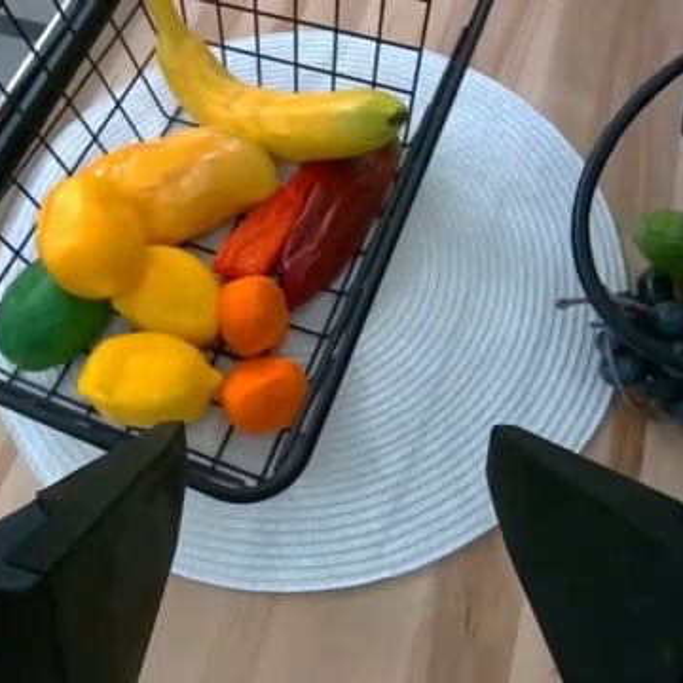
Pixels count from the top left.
Q1. Is the yellow banana near column 274, row 105 within 1 inch of the axis the gripper points along?
A1. no

Q2. From what you can see on screen, is the yellow banana near column 274, row 105 up or down from the red chilli near column 319, row 209?
A2. up

